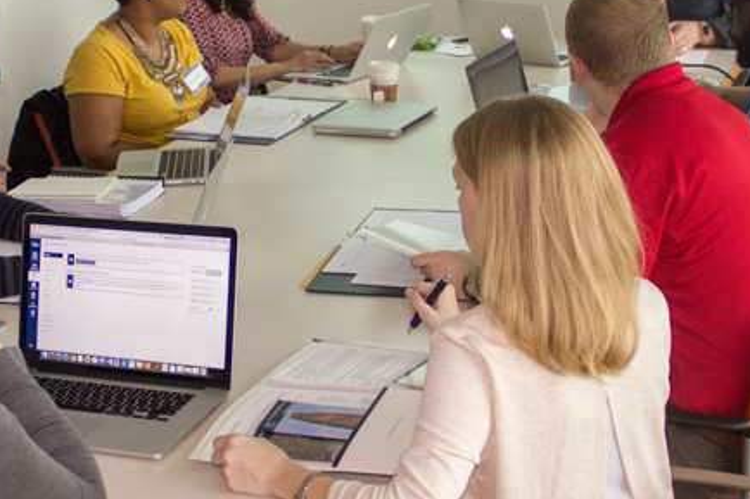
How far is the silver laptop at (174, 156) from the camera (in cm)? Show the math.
Edges: (118, 174), (241, 109)
Actual size ≈ 32.8 cm
Size in the image = √((241 − 118)² + (174 − 109)²) = 139 px
Focal length ≈ 1390 px
Distance from the camera = focal length × actual size ÷ size in the image = 1390 × 32.8 ÷ 139 = 328.0 cm
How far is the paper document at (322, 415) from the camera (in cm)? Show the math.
Edges: (216, 419), (413, 435)
Actual size ≈ 28.6 cm
Size in the image = √((413 − 216)² + (435 − 419)²) = 198 px
Distance from the camera = focal length × actual size ÷ size in the image = 1390 × 28.6 ÷ 198 = 200.8 cm
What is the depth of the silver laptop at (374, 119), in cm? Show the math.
Edges: (313, 128), (435, 109)
Actual size ≈ 34.4 cm
Size in the image = √((435 − 313)² + (128 − 109)²) = 123 px
Distance from the camera = focal length × actual size ÷ size in the image = 1390 × 34.4 ÷ 123 = 388.7 cm
